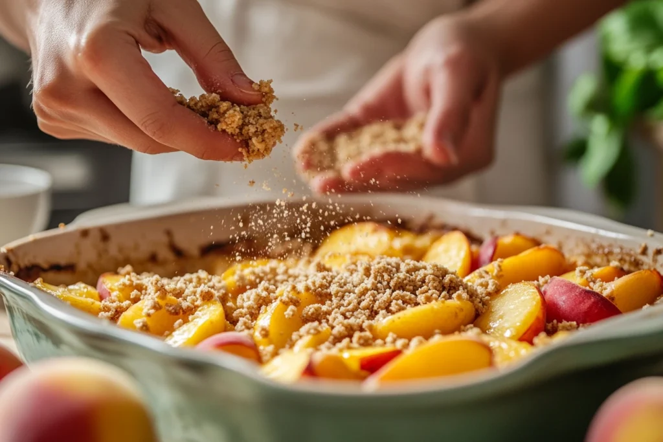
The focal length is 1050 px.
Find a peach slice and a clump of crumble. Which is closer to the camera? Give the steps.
Peach slice: at (436, 361), depth ≈ 48.0 cm
Clump of crumble: at (241, 120), depth ≈ 60.2 cm
Compare the depths: 48.0 < 60.2
Closer to the camera: peach slice
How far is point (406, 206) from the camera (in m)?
0.766
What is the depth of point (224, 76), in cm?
60.0
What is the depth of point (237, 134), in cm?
60.2
